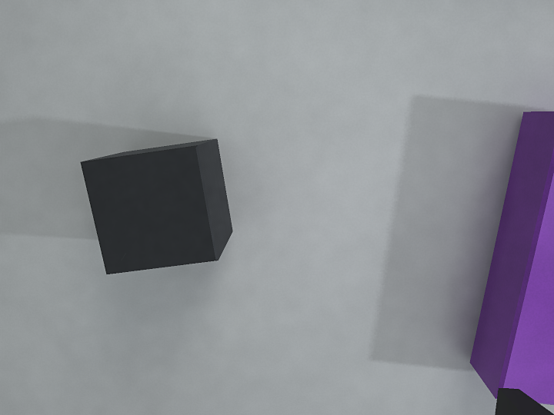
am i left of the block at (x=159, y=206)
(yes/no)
No.
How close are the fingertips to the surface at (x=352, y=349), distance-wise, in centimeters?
Around 14.7 cm.
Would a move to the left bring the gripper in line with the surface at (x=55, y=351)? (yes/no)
Yes.
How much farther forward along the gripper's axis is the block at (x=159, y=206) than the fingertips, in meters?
Around 0.083 m.
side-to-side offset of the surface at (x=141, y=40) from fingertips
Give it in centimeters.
4.8 cm left.
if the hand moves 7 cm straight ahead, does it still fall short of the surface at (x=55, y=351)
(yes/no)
Yes.
